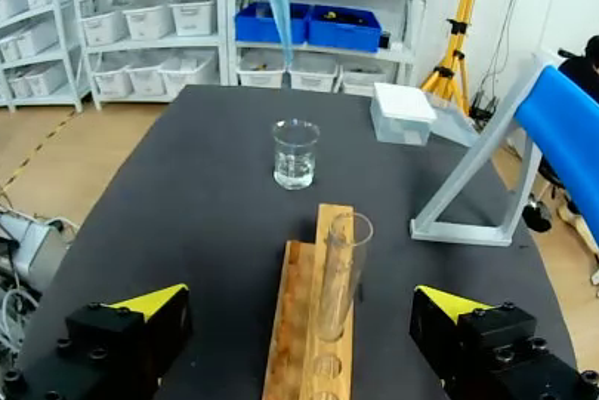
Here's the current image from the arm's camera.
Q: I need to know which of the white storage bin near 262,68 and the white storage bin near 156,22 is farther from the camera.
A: The white storage bin near 262,68.
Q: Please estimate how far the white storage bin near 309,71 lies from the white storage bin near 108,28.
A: About 1480 millimetres.
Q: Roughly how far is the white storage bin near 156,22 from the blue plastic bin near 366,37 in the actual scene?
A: About 1323 millimetres.
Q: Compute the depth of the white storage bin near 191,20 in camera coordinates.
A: About 1702 millimetres.
